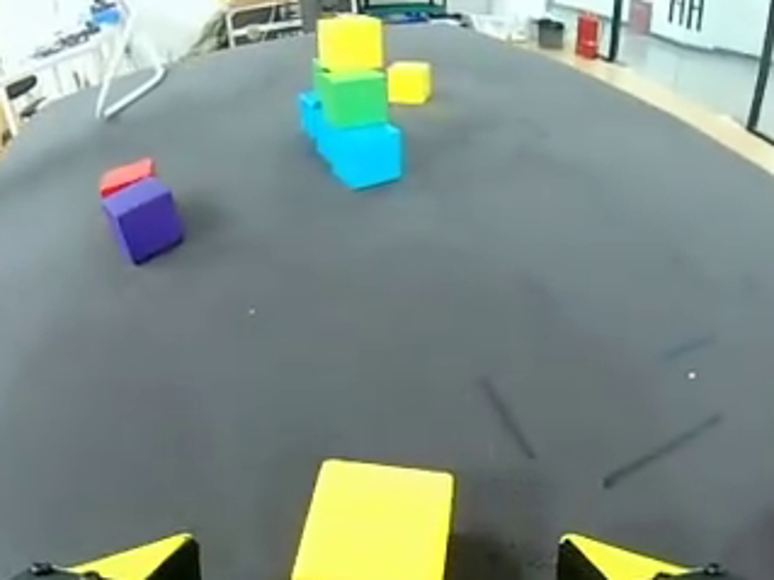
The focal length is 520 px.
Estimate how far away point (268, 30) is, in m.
3.142
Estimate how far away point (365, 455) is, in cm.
15.1
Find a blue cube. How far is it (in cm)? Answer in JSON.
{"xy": [362, 156], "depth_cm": 26.1}
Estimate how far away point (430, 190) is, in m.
0.269
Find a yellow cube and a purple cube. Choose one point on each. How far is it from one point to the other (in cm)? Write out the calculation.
Yellow cube: at (377, 520), depth: about 10.2 cm
Purple cube: at (141, 212), depth: about 21.7 cm
Offset in the image plane: about 15.7 cm
Depth offset = 21.7 - 10.2 = 11.5 cm
Straight-line distance = sqrt(offset in the image plane^2 + depth offset^2) = sqrt(15.7^2 + 11.5^2) = 19.5 cm
